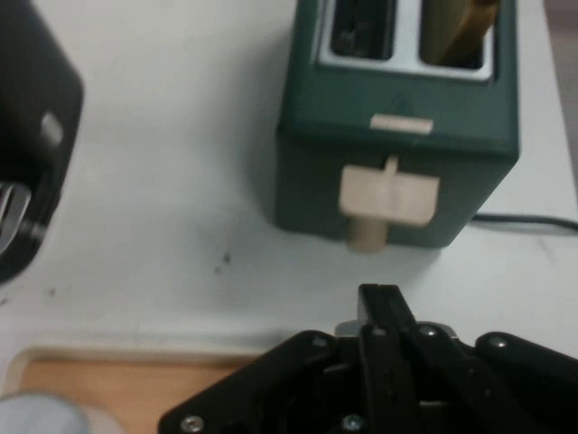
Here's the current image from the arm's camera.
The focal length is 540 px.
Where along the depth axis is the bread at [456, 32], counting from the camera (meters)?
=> I'd estimate 0.304m.
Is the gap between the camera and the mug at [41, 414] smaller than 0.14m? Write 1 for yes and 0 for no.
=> 0
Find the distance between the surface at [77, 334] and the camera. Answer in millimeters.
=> Roughly 407mm.
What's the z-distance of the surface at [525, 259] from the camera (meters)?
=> Depth: 0.430m.
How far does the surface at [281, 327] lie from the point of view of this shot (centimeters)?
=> Looks like 40.9cm.
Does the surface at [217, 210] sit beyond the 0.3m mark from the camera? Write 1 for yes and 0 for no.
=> 1
